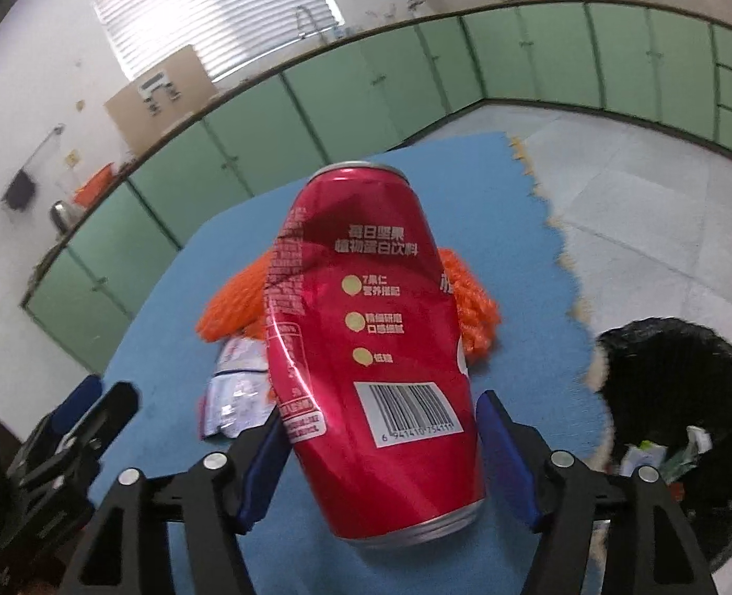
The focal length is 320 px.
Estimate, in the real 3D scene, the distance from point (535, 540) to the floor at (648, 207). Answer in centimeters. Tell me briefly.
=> That's roughly 117.2 centimeters.
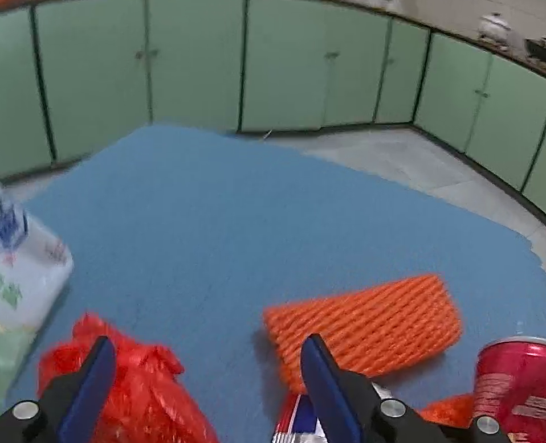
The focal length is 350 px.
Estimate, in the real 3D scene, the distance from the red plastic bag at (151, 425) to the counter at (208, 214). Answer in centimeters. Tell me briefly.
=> That's roughly 20.7 centimeters.
